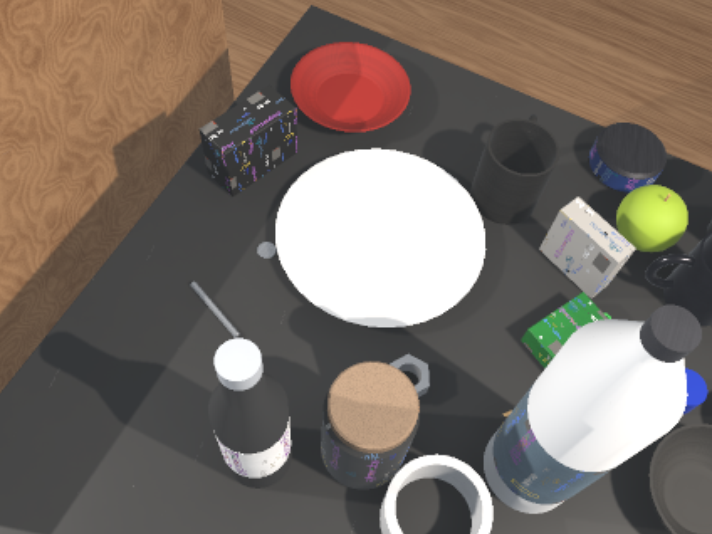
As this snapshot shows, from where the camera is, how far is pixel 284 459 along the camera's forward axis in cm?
61.0

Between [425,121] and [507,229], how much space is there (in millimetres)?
176

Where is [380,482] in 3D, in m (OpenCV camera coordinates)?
(0.022, 0.194, 0.632)

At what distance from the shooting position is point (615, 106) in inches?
86.06

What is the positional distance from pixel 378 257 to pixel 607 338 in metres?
0.358

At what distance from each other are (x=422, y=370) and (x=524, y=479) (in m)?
0.154

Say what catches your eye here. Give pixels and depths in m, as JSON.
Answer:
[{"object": "mug", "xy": [702, 286], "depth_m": 0.706}, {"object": "box", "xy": [251, 140], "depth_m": 0.754}, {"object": "plate", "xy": [380, 237], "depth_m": 0.784}]

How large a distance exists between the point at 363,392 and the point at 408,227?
0.912ft

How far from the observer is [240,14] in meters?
2.278

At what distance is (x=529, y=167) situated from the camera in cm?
81.7

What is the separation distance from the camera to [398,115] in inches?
33.33

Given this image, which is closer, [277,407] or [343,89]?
[277,407]

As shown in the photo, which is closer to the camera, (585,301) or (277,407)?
(277,407)

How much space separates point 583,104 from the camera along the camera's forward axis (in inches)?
85.85

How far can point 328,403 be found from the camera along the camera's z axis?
555 mm

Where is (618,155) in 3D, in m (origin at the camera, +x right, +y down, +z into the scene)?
(0.307, -0.130, 0.824)

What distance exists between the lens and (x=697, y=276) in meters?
0.707

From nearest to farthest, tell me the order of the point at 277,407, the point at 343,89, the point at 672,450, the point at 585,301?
the point at 277,407 → the point at 672,450 → the point at 585,301 → the point at 343,89
